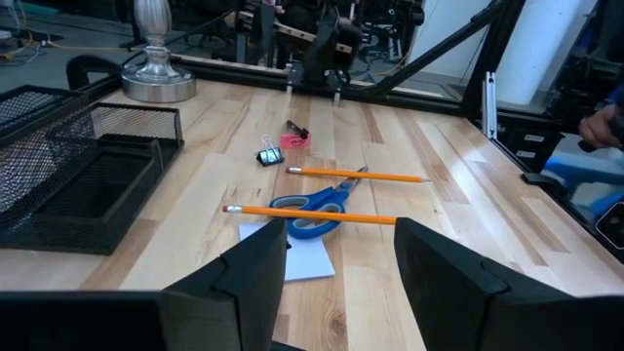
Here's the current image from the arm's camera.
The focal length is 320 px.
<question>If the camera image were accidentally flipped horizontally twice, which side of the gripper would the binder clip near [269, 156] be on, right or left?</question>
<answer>Left</answer>
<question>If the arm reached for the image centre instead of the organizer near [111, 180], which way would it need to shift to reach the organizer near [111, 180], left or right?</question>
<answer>Left</answer>
